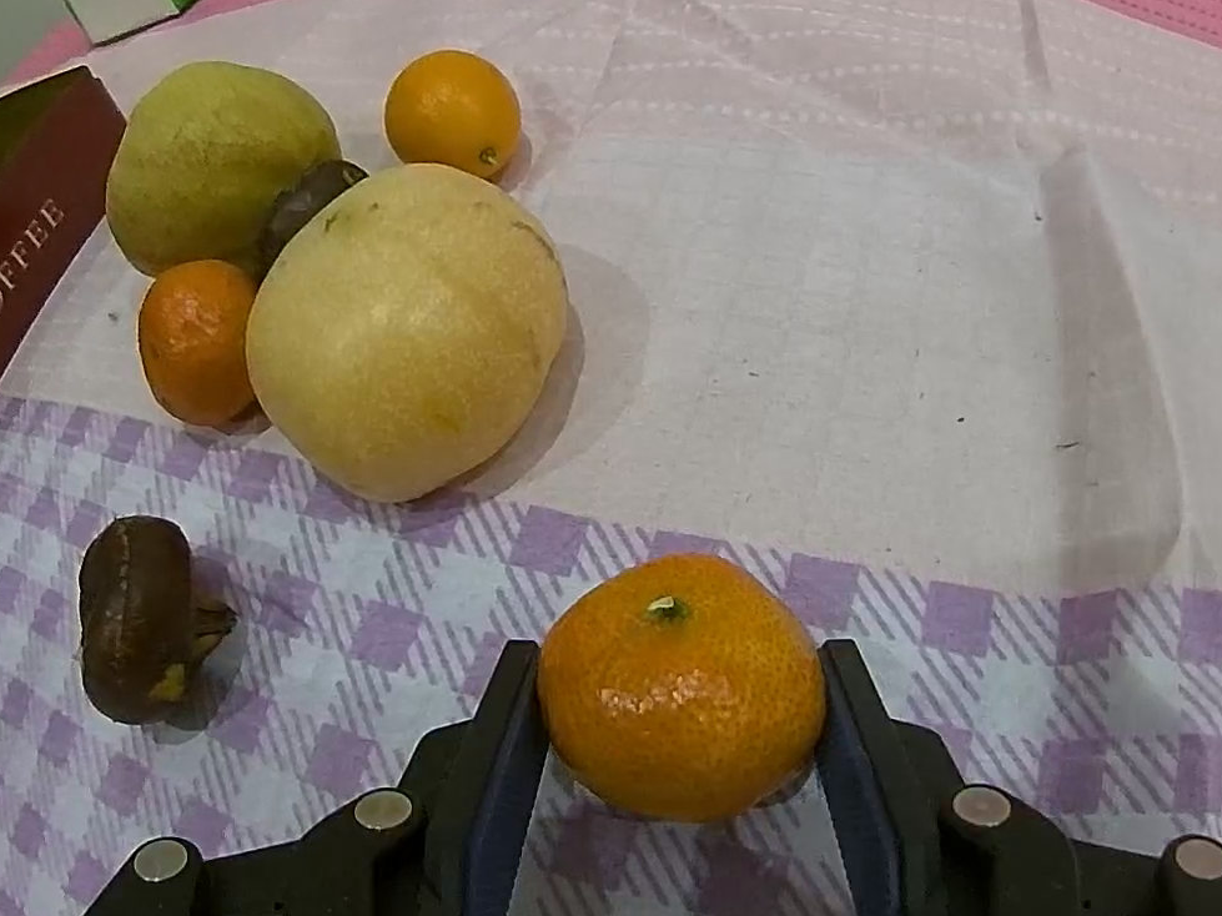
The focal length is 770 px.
### Scanning the photo from its right edge to its left, does the centre come before or after the fruit at (x=407, y=326)?
before

### If something is placed just left of the orange at (x=678, y=680) in the picture, is it on the side of the orange at (x=678, y=680) that faces the fruit at (x=407, y=326)?
yes

